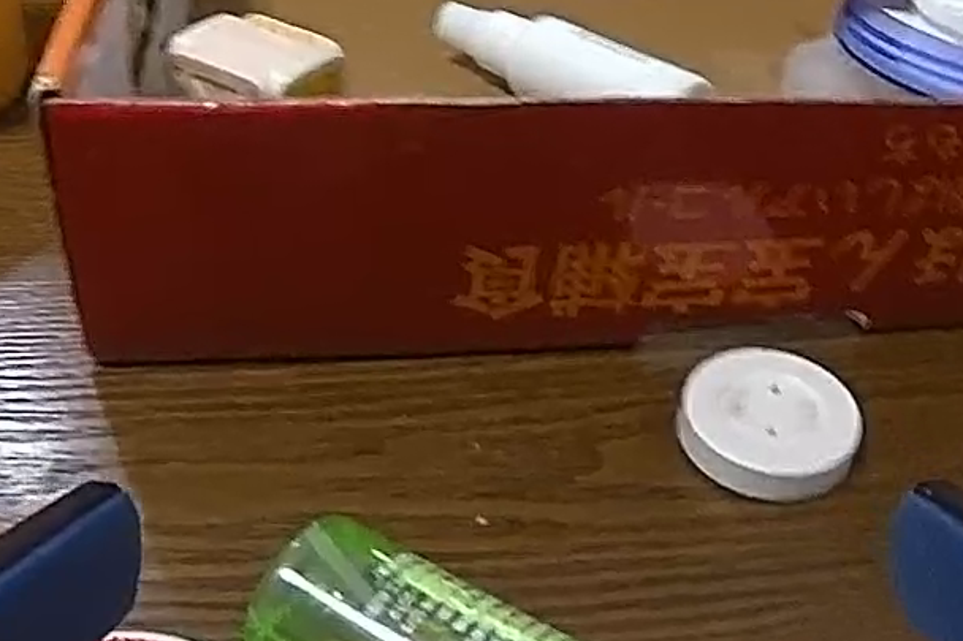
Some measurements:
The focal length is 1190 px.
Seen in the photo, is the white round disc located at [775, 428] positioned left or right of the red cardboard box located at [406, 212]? right
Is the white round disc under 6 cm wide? Yes.
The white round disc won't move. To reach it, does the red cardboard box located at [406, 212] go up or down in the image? down
